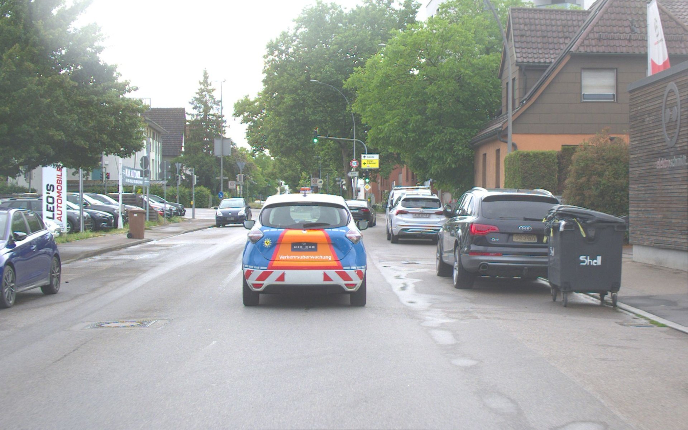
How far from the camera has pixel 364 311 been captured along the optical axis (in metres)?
16.4

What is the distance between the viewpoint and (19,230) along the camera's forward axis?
1820 centimetres

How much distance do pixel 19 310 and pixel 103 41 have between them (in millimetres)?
15247

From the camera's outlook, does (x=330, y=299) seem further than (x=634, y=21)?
No

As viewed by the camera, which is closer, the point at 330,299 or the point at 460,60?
the point at 330,299

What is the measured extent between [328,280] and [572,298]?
3.97 meters

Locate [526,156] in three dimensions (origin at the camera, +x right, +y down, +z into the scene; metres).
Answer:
(5.82, -1.70, 38.68)

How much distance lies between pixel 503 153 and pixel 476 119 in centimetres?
543

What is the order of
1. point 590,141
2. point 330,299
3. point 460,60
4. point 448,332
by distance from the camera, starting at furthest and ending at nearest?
point 460,60 > point 590,141 > point 330,299 > point 448,332

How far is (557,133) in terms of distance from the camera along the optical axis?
42.4m

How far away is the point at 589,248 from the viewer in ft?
58.0

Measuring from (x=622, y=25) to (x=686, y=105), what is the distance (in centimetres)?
2061

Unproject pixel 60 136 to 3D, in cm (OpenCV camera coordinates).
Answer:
(-697, -183, 3037)

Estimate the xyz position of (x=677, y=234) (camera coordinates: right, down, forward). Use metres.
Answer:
(6.51, 0.46, 23.82)

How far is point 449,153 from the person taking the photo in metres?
51.3

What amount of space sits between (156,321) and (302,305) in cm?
190

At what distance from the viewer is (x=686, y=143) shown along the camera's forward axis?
2327 cm

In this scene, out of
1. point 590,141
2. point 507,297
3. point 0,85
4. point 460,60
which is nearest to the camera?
point 507,297

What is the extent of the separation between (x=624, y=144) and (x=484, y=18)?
64.2ft

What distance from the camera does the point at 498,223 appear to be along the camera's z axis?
19.9 m

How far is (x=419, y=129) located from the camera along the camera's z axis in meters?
51.7

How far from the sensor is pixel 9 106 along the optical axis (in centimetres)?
2960

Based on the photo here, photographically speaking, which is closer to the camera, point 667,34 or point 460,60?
point 667,34
